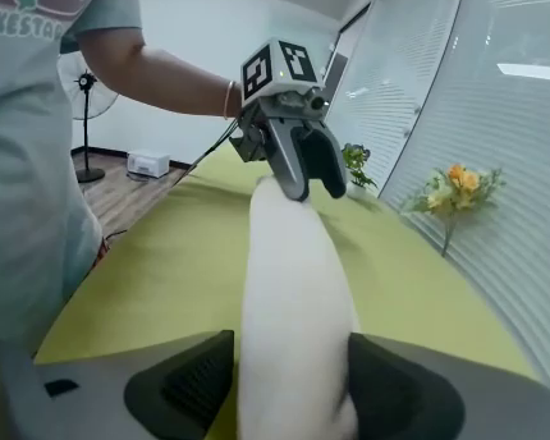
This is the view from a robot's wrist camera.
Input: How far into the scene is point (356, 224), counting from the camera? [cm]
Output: Roughly 36 cm.
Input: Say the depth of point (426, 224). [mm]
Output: Roughly 464 mm.
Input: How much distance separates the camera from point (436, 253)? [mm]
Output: Roughly 385 mm.
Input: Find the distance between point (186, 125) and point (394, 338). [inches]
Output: Roughly 112 in.
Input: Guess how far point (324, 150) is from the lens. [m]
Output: Roughly 0.24 m.
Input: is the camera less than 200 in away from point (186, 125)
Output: Yes.
